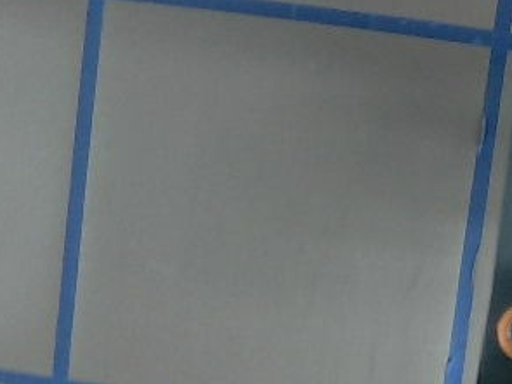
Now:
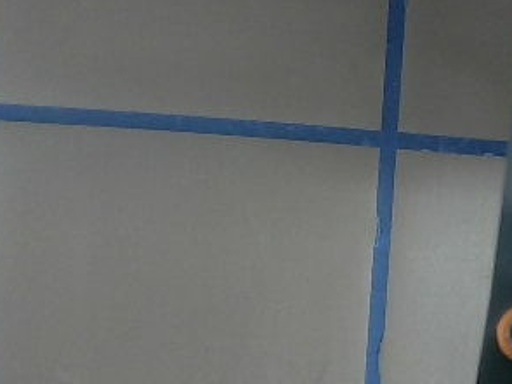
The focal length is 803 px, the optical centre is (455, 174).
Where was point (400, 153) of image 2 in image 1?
[510, 55]
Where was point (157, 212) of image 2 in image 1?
[263, 102]
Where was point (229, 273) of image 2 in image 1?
[330, 169]
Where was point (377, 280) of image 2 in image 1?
[478, 186]
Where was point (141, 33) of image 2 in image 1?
out of view
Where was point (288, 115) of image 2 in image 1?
[402, 10]
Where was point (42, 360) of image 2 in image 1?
[135, 247]
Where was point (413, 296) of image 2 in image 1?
out of view
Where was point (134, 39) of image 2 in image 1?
out of view
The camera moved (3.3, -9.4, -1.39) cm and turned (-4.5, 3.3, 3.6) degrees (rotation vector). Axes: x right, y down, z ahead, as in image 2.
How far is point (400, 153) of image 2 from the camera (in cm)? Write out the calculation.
In image 1: (510, 55)
Lens distortion: small
With the camera's turn undone = (510, 55) rotated by (4.5, -3.3, -3.6) degrees = (454, -12)
Parallax in y = -12 - 153 = -165 px
Pixels from centre = -12 - 174 = -186 px
Depth = (focal length × move down - pixels from centre × move ahead) / parallax = (803 × (-9.4) - (-186) × (-1.39)) / (-165) = (-7548.2 - 258.54) / (-165) = -7806.74 / (-165) = 47.3 cm
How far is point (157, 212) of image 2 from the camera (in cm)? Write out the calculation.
In image 1: (263, 102)
Lens distortion: small
With the camera's turn undone = (263, 102) rotated by (4.5, -3.3, -3.6) degrees = (205, 50)
Parallax in y = 50 - 212 = -162 px
Pixels from centre = 50 - 174 = -124 px
Depth = (focal length × move down - pixels from centre × move ahead) / parallax = (803 × (-9.4) - (-124) × (-1.39)) / (-162) = (-7548.2 - 172.36) / (-162) = -7720.56 / (-162) = 47.7 cm
